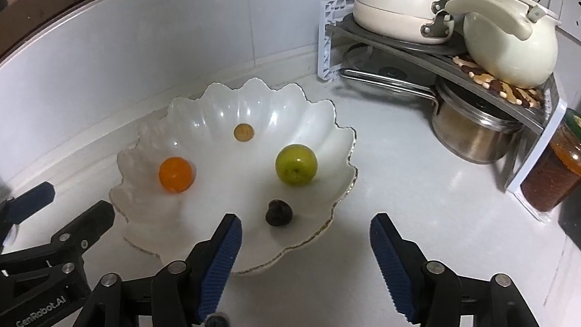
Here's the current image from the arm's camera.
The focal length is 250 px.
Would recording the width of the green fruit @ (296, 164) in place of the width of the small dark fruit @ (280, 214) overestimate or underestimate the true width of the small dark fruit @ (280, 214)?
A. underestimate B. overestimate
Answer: B. overestimate
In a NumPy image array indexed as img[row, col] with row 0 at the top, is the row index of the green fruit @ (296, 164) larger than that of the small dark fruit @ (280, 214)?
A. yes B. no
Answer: B. no
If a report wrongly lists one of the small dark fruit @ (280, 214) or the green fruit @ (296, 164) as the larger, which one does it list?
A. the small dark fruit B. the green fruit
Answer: A. the small dark fruit
